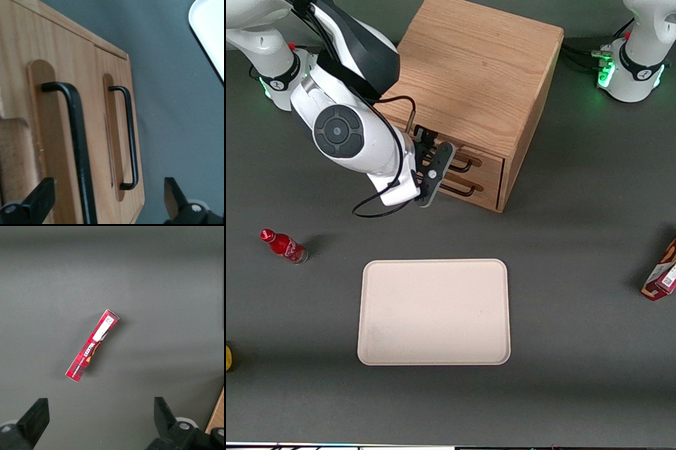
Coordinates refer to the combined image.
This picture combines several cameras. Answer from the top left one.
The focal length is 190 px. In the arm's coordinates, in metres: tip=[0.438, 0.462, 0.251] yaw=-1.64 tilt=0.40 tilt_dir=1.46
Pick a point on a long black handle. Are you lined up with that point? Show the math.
Long black handle: at (78, 155)
Where the gripper would land: (163, 128)
Gap right in the image ≈ -0.014 m
Gap up in the image ≈ 0.026 m (as if seen from straight overhead; perspective puts the point's pixel below the landing spot)
Image right, in the arm's axes = (cos(yaw), sin(yaw)) = (cos(-1.64), sin(-1.64)) = (-0.069, -0.998)
Image up, in the arm's axes = (-sin(yaw), cos(yaw)) = (0.998, -0.069)
Move = gap right × image right + gap up × image up = -0.014 × (-0.069, -0.998) + 0.026 × (0.998, -0.069) = (0.027, 0.012) m
Goal = tip + move = (0.438, 0.462) + (0.027, 0.012) = (0.465, 0.474) m
Length of the move = √(0.027² + 0.012²) = 0.030 m
Lined up (within 0.02 m)? 0.030 ≥ 0.02, so no
